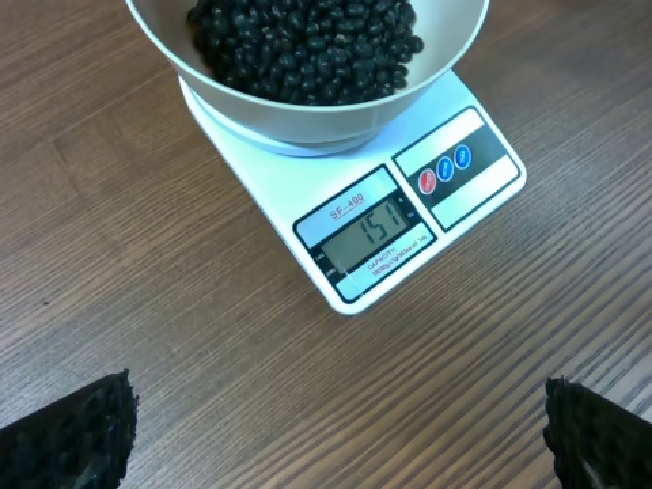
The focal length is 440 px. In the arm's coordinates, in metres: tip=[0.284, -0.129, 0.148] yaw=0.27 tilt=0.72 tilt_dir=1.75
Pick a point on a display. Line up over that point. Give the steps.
Display: pixel (381, 224)
Where the gripper would land: (324, 377)
Gap right in the image ~ 0.030 m
Gap up in the image ~ 0.085 m
Image right, in the arm's axes = (cos(yaw), sin(yaw)) = (cos(0.27), sin(0.27)) = (0.964, 0.267)
Image up, in the arm's axes = (-sin(yaw), cos(yaw)) = (-0.267, 0.964)
Move = gap right * image right + gap up * image up = 0.030 * (0.964, 0.267) + 0.085 * (-0.267, 0.964) = (0.006, 0.090) m
Target = tip + move = (0.284, -0.129) + (0.006, 0.090) = (0.290, -0.039) m
Length of the move = sqrt(0.006**2 + 0.090**2) = 0.090 m
Already lined up (within 0.02 m)? 0.090 >= 0.02, so no
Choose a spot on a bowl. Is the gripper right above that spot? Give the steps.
Bowl: pixel (302, 124)
Where the gripper would land: (324, 377)
Gap right in the image ~ -0.015 m
Gap up in the image ~ 0.106 m
Image right, in the arm's axes = (cos(yaw), sin(yaw)) = (cos(0.27), sin(0.27)) = (0.964, 0.267)
Image up, in the arm's axes = (-sin(yaw), cos(yaw)) = (-0.267, 0.964)
Move = gap right * image right + gap up * image up = -0.015 * (0.964, 0.267) + 0.106 * (-0.267, 0.964) = (-0.043, 0.098) m
Target = tip + move = (0.284, -0.129) + (-0.043, 0.098) = (0.241, -0.031) m
Length of the move = sqrt((-0.043)**2 + 0.098**2) = 0.107 m
Lined up (within 0.02 m)? 0.107 >= 0.02, so no
